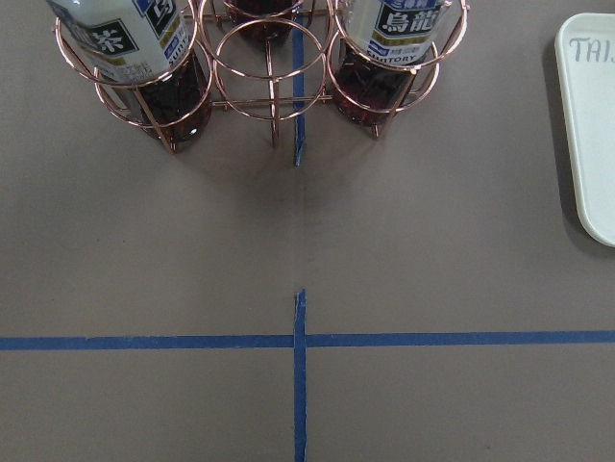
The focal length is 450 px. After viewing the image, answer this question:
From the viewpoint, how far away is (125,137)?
384mm

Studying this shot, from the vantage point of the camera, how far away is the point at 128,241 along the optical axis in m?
0.367

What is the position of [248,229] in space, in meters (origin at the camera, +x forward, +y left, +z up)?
(0.373, 0.050, 0.003)

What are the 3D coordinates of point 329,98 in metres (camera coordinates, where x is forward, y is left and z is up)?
(0.392, -0.019, 0.118)

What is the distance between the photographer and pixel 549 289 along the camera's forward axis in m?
0.374

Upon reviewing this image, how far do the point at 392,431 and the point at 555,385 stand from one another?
138mm

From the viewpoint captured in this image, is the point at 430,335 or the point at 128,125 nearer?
the point at 430,335

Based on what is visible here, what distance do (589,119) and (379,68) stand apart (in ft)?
0.758

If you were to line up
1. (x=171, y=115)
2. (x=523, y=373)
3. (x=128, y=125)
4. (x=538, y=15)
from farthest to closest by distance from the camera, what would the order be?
(x=538, y=15) → (x=128, y=125) → (x=523, y=373) → (x=171, y=115)

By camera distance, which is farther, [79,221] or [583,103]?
[583,103]

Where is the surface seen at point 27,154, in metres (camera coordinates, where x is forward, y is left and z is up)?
(0.377, 0.237, 0.067)

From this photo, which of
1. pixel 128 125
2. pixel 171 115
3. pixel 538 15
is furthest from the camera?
pixel 538 15

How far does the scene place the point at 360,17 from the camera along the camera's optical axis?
262 mm

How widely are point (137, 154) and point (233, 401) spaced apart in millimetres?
219

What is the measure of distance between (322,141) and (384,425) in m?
0.239

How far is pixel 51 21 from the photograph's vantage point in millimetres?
403

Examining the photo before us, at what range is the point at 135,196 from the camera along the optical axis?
37.5 centimetres

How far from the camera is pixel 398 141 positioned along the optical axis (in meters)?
0.394

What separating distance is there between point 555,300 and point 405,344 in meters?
0.133

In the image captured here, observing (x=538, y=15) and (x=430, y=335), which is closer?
(x=430, y=335)

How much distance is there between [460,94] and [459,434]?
0.947 feet

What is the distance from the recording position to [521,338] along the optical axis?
36.5 centimetres

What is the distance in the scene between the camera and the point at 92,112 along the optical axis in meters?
0.387
